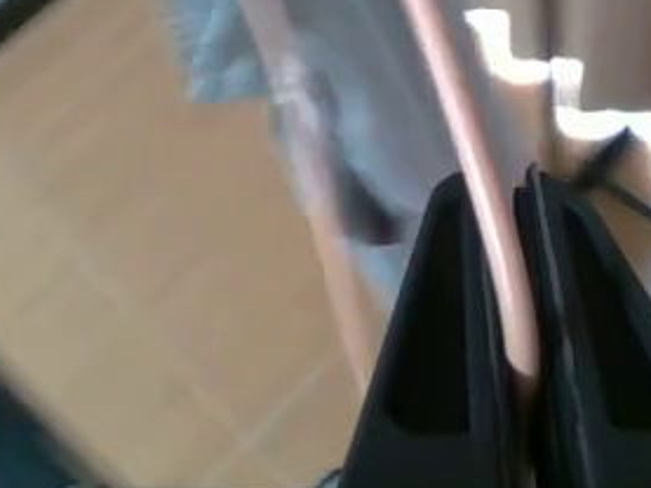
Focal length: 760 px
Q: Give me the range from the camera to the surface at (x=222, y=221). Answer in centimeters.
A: It's about 135.3 centimeters away.
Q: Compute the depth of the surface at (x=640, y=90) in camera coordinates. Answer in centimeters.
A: About 104.1 centimeters.
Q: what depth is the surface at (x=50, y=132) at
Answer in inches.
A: Somewhere near 61.3 inches.
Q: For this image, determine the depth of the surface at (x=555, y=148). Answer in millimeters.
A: It's roughly 1200 millimeters from the lens.
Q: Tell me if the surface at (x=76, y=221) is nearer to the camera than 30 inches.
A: Nope
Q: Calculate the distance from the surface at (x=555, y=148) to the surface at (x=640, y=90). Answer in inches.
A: Roughly 7.5 inches in a straight line.
